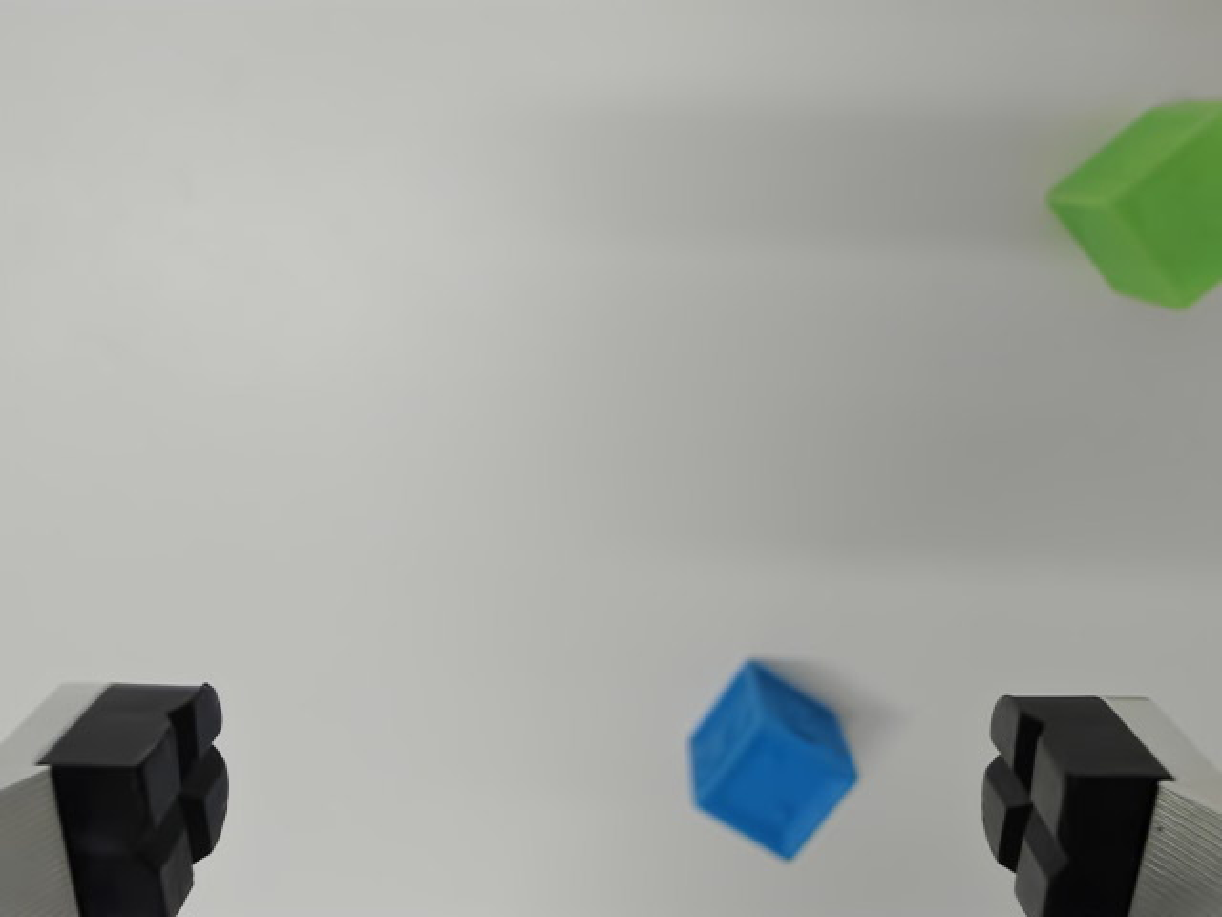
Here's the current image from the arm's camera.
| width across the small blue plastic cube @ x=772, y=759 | 7.4 centimeters |
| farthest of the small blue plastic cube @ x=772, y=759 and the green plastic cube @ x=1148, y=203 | The small blue plastic cube |
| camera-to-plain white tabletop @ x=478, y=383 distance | 43.3 centimeters |
